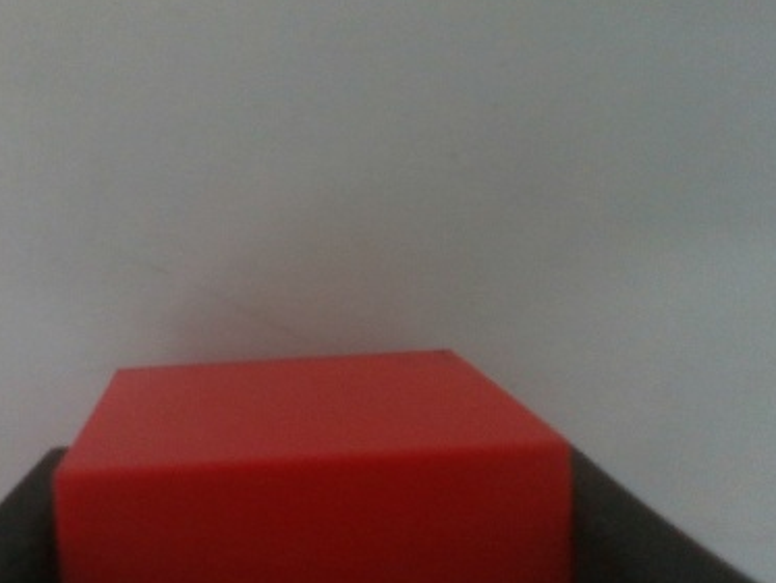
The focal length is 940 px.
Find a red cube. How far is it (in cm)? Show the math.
Pixel: (314, 505)
Edges: (57, 502), (569, 502)
Size in the image = 569 - 57 = 512 px
Actual size ≈ 5.4 cm
Depth = focal length × actual size / size in the image = 940 × 5.4 / 512 = 9.9 cm
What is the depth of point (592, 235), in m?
0.157
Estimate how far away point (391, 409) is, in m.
0.118
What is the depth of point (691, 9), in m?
0.158
